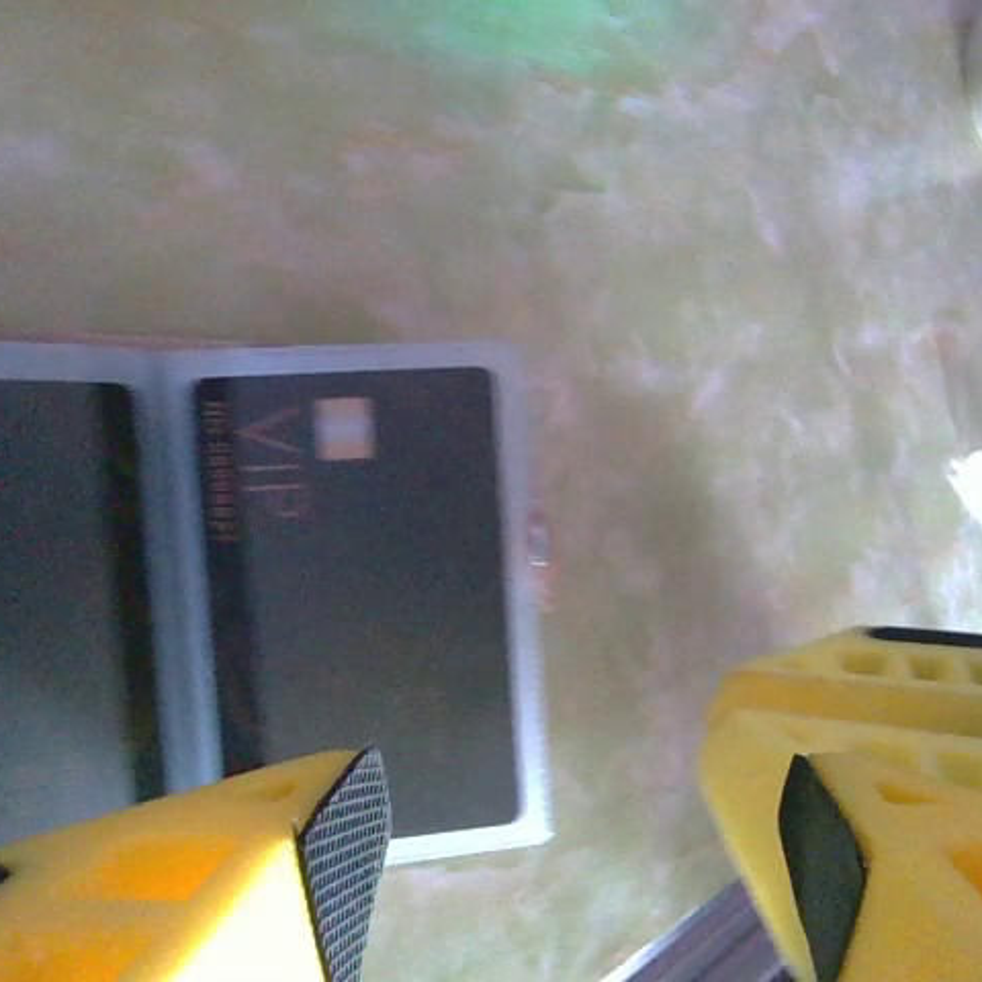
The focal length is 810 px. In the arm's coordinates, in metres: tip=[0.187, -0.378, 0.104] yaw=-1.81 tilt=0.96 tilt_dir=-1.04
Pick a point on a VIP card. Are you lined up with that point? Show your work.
VIP card: at (365, 596)
Spot straight below the gripper: (317, 682)
Error right in the image ≈ 0.007 m
Error up in the image ≈ 0.015 m
Image right, in the arm's axes = (cos(yaw), sin(yaw)) = (cos(-1.81), sin(-1.81)) = (-0.237, -0.972)
Image up, in the arm's axes = (-sin(yaw), cos(yaw)) = (0.972, -0.237)
Move = error right × image right + error up × image up = 0.007 × (-0.237, -0.972) + 0.015 × (0.972, -0.237) = (0.013, -0.010) m
New position = tip + move = (0.187, -0.378) + (0.013, -0.010) = (0.200, -0.388) m
Distance to move = √(0.013² + (-0.010)²) = 0.016 m
Lined up (within 0.02 m)? 0.016 < 0.02, so yes
